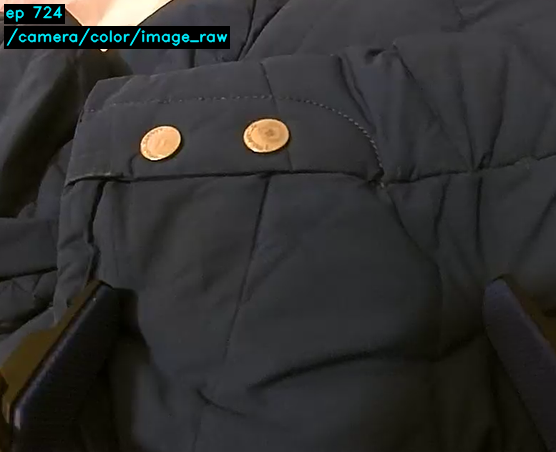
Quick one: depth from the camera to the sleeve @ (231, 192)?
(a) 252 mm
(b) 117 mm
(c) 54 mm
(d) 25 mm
(b)

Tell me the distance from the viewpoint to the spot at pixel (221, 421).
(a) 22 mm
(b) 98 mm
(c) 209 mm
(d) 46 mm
(b)

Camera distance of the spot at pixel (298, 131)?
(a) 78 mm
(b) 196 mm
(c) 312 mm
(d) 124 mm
(d)

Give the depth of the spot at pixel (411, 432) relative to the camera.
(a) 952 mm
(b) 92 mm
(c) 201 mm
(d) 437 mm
(b)

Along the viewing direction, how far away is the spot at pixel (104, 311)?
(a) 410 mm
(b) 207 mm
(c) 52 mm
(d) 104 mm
(d)

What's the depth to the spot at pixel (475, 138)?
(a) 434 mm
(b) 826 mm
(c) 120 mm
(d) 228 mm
(c)

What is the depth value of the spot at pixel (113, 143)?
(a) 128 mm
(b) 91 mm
(a)

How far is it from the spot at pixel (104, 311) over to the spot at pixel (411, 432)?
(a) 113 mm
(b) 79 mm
(b)

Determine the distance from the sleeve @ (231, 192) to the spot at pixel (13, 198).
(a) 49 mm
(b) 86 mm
(b)

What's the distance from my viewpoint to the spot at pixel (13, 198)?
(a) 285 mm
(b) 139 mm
(b)

